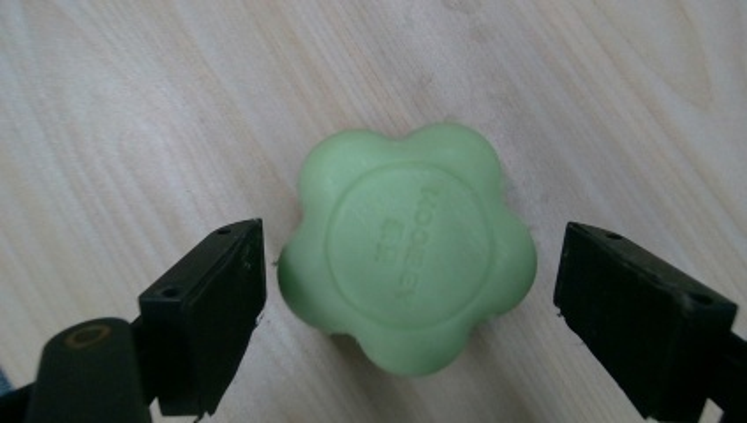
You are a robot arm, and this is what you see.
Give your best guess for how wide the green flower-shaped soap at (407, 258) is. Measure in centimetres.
around 6.2 centimetres
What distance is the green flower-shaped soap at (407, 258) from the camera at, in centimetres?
around 8.9 centimetres
